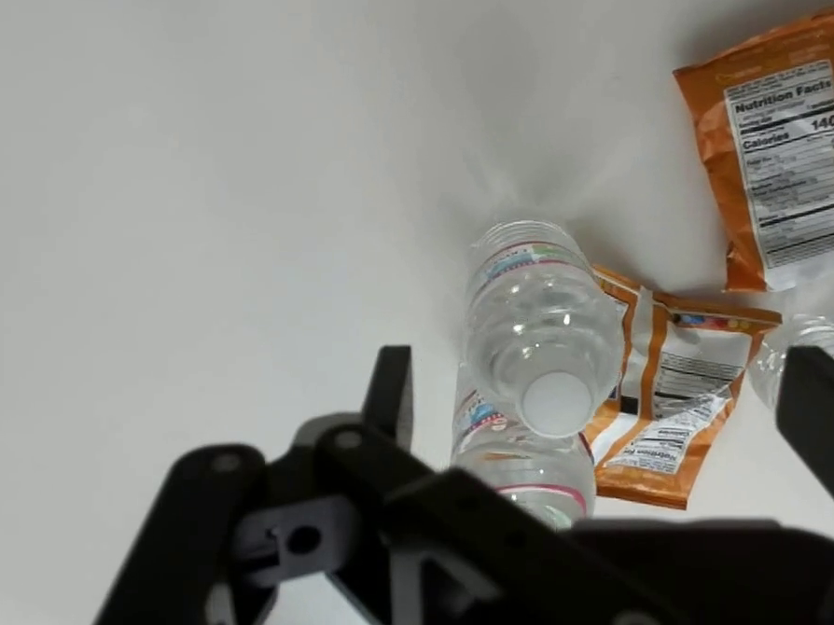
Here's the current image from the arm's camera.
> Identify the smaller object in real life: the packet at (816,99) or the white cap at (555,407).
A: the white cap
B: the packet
A: the white cap
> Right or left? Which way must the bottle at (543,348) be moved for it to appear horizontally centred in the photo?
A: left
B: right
A: left
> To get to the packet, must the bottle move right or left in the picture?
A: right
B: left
A: right
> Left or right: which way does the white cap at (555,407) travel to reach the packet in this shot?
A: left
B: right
B: right
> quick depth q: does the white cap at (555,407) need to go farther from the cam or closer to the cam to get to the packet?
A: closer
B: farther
B: farther
